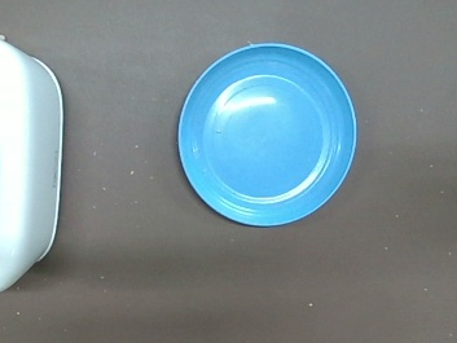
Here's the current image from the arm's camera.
Would the blue plate go between two walls 3 inches apart?
[a] No
[b] Yes
a
Please tell me the depth of the blue plate as seen from the camera.
[a] 32.8 inches
[b] 22.3 inches
[c] 48.2 inches
[d] 70.9 inches
b
